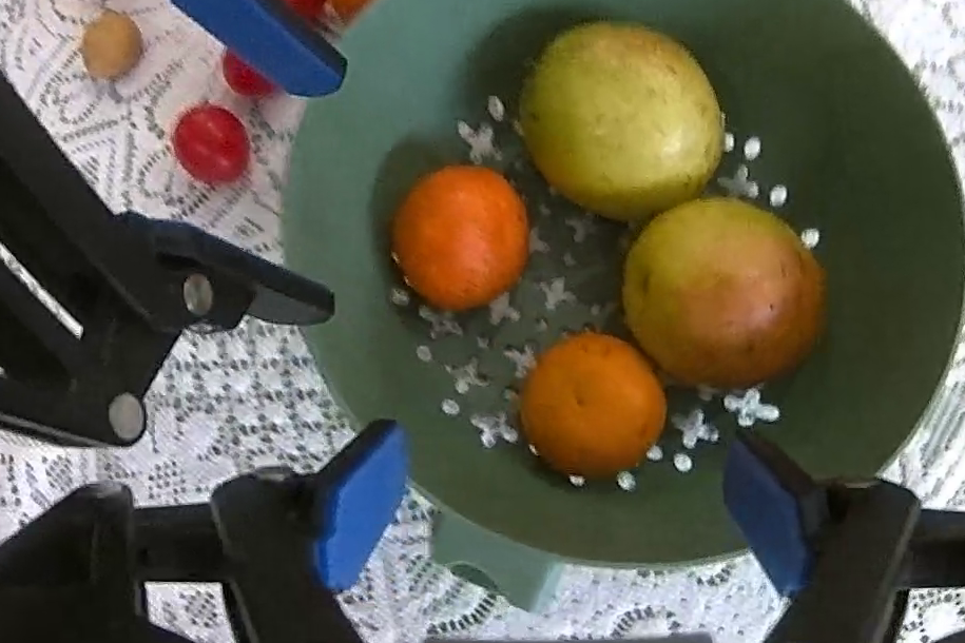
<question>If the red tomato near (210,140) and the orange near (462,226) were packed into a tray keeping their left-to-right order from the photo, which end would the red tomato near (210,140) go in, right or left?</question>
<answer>Left.</answer>
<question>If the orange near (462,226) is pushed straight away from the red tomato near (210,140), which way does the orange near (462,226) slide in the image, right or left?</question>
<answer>Right.</answer>
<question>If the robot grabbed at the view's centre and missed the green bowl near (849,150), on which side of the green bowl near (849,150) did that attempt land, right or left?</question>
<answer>Left.</answer>
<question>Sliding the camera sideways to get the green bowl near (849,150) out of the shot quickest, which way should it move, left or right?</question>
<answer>Left.</answer>
